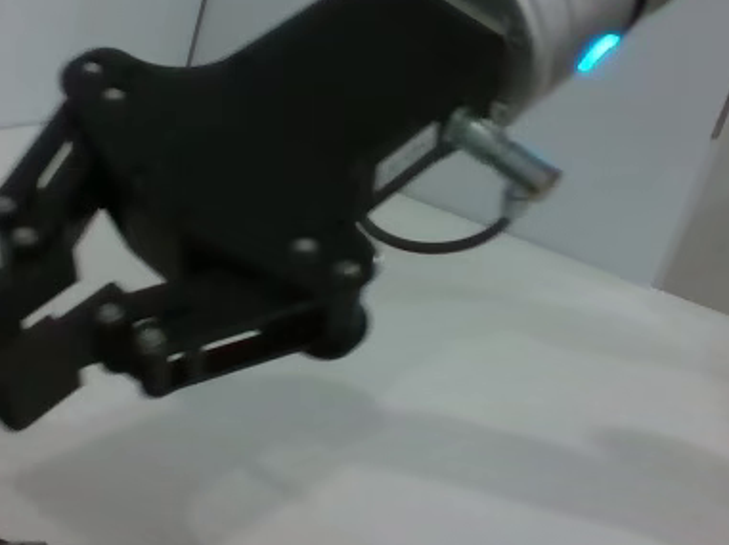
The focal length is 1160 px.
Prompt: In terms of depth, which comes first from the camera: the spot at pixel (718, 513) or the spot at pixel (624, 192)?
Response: spot at pixel (718, 513)

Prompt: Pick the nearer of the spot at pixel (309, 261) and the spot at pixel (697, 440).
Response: spot at pixel (309, 261)

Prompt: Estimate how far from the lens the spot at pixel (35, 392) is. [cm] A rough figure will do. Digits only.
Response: 26

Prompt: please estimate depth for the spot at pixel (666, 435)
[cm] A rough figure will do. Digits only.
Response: 57

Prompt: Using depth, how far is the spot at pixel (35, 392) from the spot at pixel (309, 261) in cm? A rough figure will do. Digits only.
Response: 7

